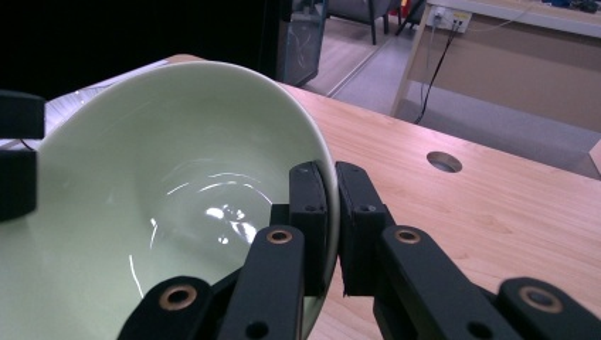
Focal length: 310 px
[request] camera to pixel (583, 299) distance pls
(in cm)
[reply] 28.5cm
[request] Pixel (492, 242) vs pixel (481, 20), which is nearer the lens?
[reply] pixel (492, 242)
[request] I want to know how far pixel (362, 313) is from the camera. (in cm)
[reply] 25.2cm
